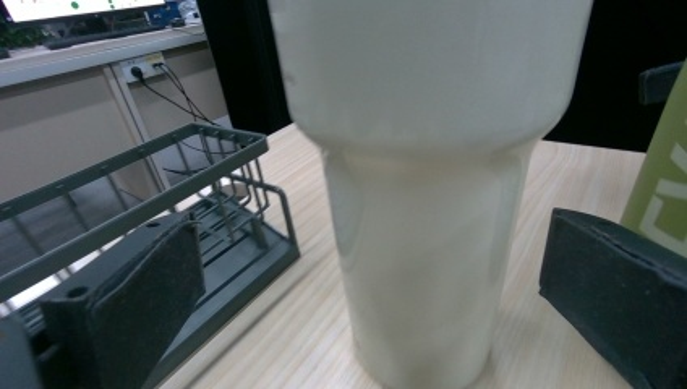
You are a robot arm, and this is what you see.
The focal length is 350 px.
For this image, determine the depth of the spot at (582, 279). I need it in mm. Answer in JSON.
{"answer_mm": 76}
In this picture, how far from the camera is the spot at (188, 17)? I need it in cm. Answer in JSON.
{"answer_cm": 163.3}
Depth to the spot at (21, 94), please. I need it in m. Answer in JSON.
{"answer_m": 1.111}
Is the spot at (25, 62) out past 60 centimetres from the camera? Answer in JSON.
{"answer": true}
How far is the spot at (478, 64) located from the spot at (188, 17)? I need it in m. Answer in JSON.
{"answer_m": 1.898}
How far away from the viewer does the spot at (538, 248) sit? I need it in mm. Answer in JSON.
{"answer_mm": 255}
